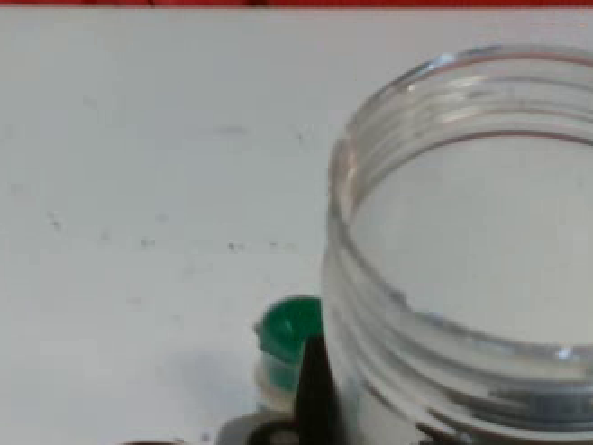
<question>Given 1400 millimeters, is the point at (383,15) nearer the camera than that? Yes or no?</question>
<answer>yes</answer>
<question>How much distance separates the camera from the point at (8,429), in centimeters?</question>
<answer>Around 52.4 centimeters.</answer>
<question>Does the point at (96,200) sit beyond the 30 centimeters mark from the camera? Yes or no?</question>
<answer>yes</answer>
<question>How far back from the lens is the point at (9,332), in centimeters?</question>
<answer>Looks like 57.4 centimeters.</answer>
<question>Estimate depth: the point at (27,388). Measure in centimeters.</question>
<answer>It's about 54.4 centimeters away.</answer>
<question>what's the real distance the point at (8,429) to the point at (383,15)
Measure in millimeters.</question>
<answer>I get 449 millimeters.</answer>
